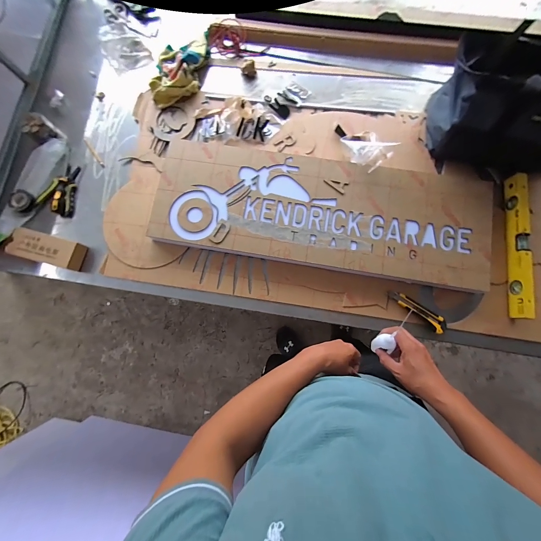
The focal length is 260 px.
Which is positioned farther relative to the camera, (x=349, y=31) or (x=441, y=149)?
(x=349, y=31)

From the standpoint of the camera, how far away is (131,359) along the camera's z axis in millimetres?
1442

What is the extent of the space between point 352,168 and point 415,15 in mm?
584

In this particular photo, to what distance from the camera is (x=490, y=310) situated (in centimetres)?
69.3

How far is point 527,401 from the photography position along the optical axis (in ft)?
4.429

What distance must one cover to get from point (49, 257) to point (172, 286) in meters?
0.352

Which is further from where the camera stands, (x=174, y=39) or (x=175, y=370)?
(x=175, y=370)

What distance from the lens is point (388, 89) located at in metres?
0.822

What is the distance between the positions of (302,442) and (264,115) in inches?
33.32

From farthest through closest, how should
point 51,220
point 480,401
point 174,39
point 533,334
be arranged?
point 480,401 → point 174,39 → point 51,220 → point 533,334

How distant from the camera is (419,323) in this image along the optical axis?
68.3cm

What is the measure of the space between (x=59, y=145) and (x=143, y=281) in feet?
1.729

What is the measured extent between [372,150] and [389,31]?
44.8 centimetres

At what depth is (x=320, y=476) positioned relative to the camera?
0.251 meters

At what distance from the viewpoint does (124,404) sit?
140.3cm

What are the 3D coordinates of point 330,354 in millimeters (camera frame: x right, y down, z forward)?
(113, 158, 490)

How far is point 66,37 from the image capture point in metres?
0.970

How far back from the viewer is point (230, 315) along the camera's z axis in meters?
1.449

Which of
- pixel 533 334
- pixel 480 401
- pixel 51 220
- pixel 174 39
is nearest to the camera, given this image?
pixel 533 334

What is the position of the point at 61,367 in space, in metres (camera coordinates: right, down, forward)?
(-1.142, 0.532, 1.431)

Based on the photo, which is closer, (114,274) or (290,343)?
(114,274)

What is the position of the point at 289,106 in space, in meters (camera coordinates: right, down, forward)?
(0.060, -0.513, 0.820)

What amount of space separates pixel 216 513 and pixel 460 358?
5.234 feet
